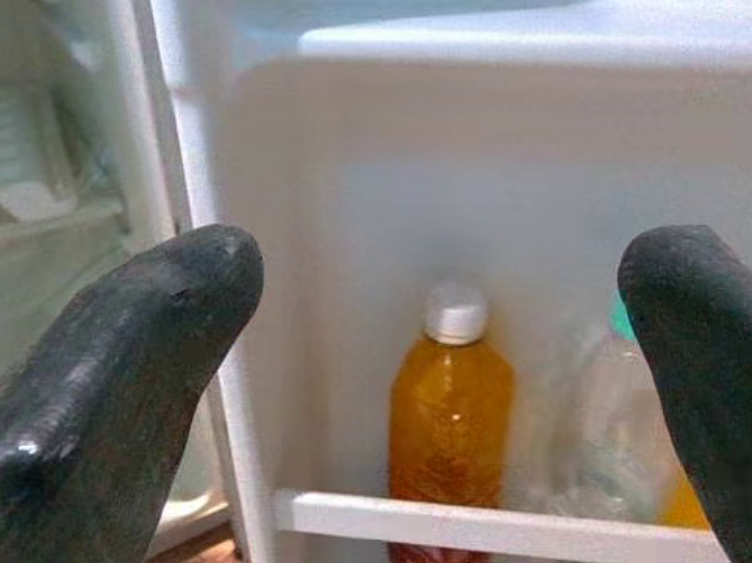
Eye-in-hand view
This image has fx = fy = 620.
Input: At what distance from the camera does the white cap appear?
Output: 28 centimeters
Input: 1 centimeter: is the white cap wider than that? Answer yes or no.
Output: Yes
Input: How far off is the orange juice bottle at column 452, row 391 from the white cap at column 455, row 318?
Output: 4 centimeters
